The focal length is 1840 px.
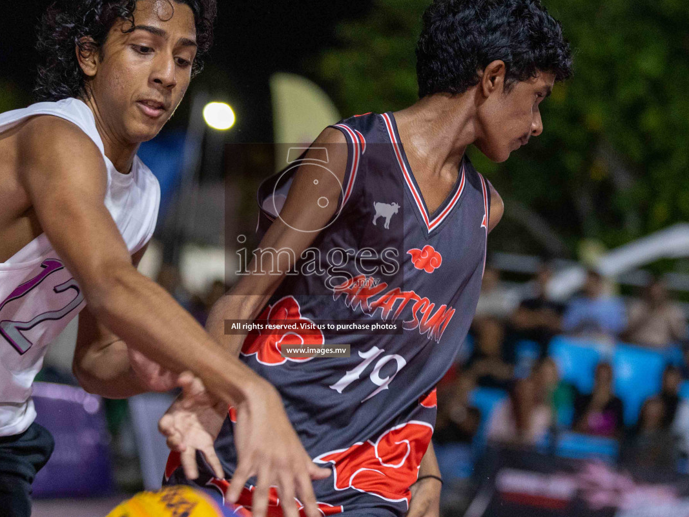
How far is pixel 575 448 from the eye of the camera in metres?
15.6

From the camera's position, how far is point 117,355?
445 centimetres

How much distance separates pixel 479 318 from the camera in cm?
1651

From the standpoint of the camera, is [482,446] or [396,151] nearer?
[396,151]

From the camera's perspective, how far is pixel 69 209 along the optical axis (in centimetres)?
334

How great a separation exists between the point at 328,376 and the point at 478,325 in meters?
11.9

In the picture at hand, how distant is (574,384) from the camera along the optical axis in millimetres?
16479

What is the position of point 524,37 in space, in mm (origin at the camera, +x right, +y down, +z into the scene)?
(429, -528, 4419)

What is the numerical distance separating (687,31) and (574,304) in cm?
1152

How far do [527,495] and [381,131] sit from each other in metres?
11.1

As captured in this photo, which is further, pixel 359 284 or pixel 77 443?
pixel 77 443

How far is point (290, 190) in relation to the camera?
4.28 meters

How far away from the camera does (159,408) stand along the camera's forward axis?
53.2ft

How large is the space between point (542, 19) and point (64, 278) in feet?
4.33

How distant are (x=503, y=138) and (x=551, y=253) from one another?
28.6 m

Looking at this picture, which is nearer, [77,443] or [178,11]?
[178,11]

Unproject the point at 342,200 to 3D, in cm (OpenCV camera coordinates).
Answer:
(0, -13, 425)

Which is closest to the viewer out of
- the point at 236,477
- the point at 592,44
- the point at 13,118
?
the point at 236,477

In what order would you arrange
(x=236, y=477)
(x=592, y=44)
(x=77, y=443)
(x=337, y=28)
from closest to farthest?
1. (x=236, y=477)
2. (x=77, y=443)
3. (x=592, y=44)
4. (x=337, y=28)

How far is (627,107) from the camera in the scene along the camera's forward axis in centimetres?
2827

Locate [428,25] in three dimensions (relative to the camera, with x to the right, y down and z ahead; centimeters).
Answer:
(22, -60, 473)

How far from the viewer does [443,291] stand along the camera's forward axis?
450 cm

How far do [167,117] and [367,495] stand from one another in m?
1.01
